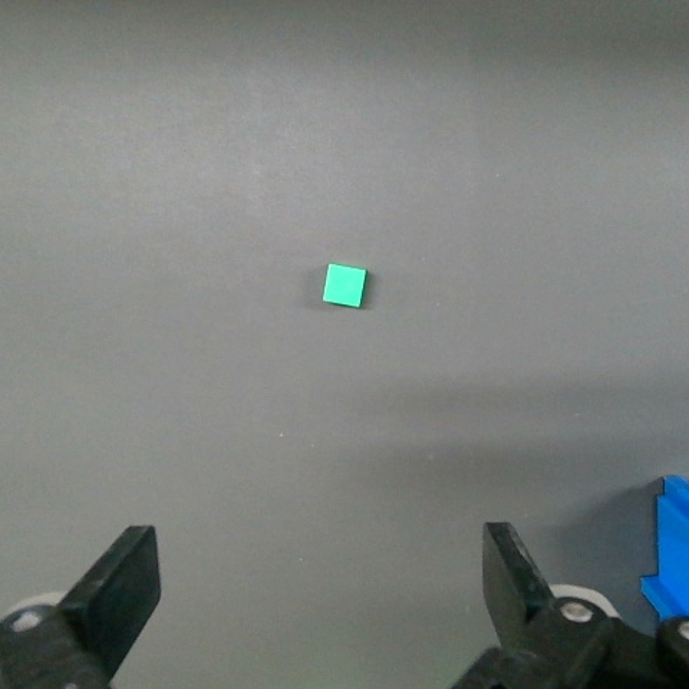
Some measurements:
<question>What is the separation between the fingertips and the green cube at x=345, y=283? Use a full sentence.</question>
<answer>Measured from the fingertips, the green cube at x=345, y=283 is 39.6 cm away.</answer>
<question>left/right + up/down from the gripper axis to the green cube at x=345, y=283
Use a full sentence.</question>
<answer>The sideways and vertical offset from the gripper's axis to the green cube at x=345, y=283 is 0.2 cm left and 9.4 cm up.</answer>
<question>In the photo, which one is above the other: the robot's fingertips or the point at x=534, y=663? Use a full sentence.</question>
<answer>The robot's fingertips appear above the point at x=534, y=663 in the photo.</answer>
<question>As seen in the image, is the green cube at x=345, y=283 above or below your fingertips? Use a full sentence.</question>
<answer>The green cube at x=345, y=283 appears above the fingertips in the image.</answer>
